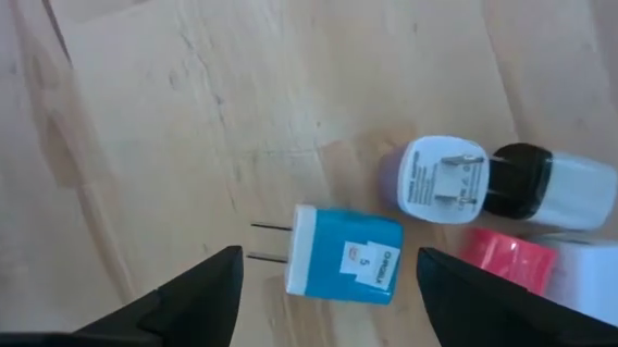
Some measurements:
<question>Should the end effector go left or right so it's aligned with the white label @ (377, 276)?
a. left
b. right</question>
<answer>b.</answer>
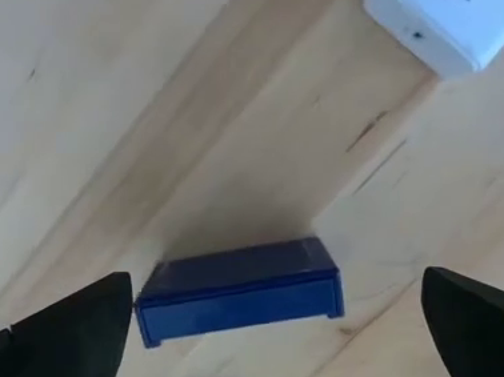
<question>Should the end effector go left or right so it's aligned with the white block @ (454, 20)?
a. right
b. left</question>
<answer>a.</answer>
